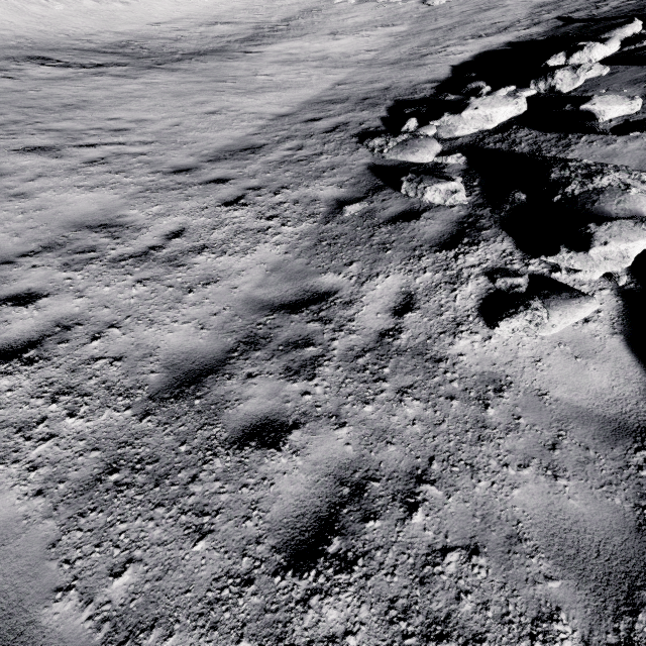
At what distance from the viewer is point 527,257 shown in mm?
4340

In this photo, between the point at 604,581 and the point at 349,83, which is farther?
the point at 349,83

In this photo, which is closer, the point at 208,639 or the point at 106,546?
the point at 208,639

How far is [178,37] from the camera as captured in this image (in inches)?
704

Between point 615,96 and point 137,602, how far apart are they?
10352 millimetres

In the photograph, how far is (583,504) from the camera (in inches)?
106

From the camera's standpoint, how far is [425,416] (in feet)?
10.8

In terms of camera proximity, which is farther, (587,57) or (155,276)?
(587,57)

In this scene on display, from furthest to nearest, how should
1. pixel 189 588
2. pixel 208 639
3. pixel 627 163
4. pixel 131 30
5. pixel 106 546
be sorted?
pixel 131 30 → pixel 627 163 → pixel 106 546 → pixel 189 588 → pixel 208 639

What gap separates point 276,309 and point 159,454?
2.23m

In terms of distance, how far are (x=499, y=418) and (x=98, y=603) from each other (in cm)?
369

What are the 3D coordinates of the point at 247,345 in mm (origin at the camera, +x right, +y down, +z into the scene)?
(-949, 287, 4078)

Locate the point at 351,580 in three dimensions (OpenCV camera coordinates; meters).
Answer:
(0.21, 1.91, 2.40)

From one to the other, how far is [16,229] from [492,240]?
7.85 meters

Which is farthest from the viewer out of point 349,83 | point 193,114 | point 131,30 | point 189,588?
point 131,30

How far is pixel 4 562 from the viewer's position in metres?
2.57

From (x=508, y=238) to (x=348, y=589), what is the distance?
14.9ft

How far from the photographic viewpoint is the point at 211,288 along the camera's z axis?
15.9 ft

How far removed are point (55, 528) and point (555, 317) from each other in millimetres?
5292

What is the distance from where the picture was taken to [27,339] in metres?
4.06

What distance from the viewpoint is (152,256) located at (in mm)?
5297

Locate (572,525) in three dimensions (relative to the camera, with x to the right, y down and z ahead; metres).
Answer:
(2.00, 1.62, 2.58)

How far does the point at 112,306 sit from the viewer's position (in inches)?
177
